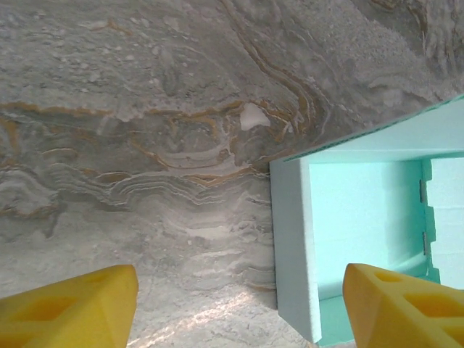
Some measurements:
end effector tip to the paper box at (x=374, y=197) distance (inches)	6.7
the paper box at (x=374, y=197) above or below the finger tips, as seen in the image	above
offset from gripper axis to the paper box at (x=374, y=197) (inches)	right by 4.2, down by 1.6
